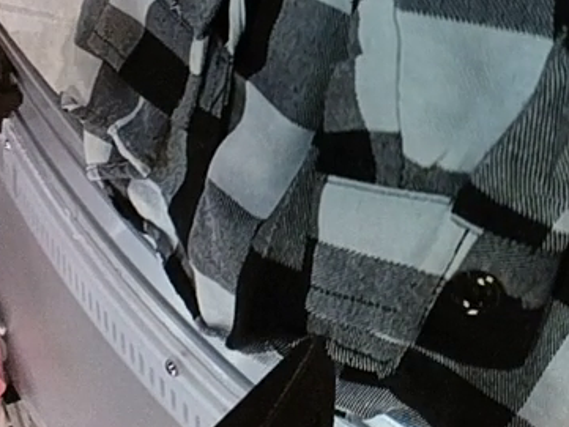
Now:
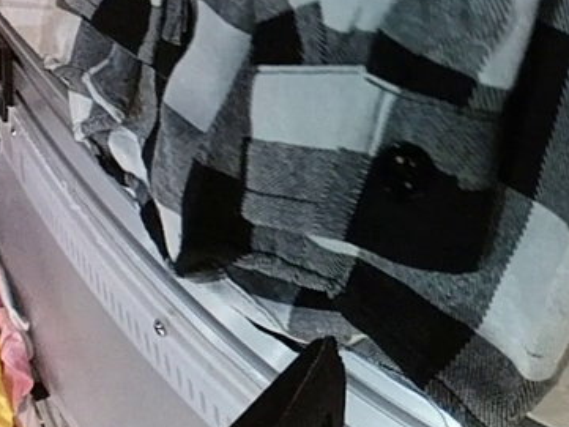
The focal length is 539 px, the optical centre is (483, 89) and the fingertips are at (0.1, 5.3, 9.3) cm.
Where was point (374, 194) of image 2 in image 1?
[445, 308]
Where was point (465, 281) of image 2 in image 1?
[510, 372]
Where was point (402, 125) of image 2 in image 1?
[481, 259]
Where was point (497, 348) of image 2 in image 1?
out of view
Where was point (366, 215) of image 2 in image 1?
[435, 323]
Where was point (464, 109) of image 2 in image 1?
[537, 250]
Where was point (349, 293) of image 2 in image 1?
[399, 375]
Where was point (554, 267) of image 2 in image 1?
out of view
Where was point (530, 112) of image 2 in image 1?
out of view
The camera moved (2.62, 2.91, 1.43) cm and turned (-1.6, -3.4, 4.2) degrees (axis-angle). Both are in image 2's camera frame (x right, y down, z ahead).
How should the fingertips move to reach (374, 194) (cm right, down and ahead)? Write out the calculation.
Same point in image 1: (445, 308)
Lens distortion: noticeable, but triangulation still works here
Without the rotation = (445, 308) rotated by (1.6, 3.4, -4.2) degrees = (493, 291)
Shift in x = 493 - 374 = 119 px
Pixels from centre = 493 - 483 = 10 px
Depth = (focal length * move right - pixels from centre * move ahead) / shift = (539 * 2.62 - 10 * 1.43) / 119 = (1412.18 - 14.3) / 119 = 1397.88 / 119 = 11.7 cm
Right of the camera ~ -2.5 cm
Down from the camera ~ 2.4 cm
From the fingertips = (right, down, depth) - fingertips = (-2.5, 2.4, 11.7) - (0.1, 5.3, 9.3) = (-2.6, -2.9, 2.4) cm
Would the fingertips close on that exact spot? no
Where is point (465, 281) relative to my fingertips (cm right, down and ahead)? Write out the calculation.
Same point in image 1: (510, 372)
Lens distortion: noticeable, but triangulation still works here
Without the rotation = (510, 372) rotated by (1.6, 3.4, -4.2) degrees = (562, 351)
Shift in x = 562 - 465 = 97 px
Pixels from centre = 562 - 483 = 79 px
Depth = (focal length * move right - pixels from centre * move ahead) / shift = (539 * 2.62 - 79 * 1.43) / 97 = (1412.18 - 112.97) / 97 = 1299.21 / 97 = 13.4 cm
Right of the camera ~ -0.5 cm
Down from the camera ~ 5.0 cm
From the fingertips = (right, down, depth) - fingertips = (-0.5, 5.0, 13.4) - (0.1, 5.3, 9.3) = (-0.6, -0.3, 4.1) cm
Would the fingertips close on that exact spot? no
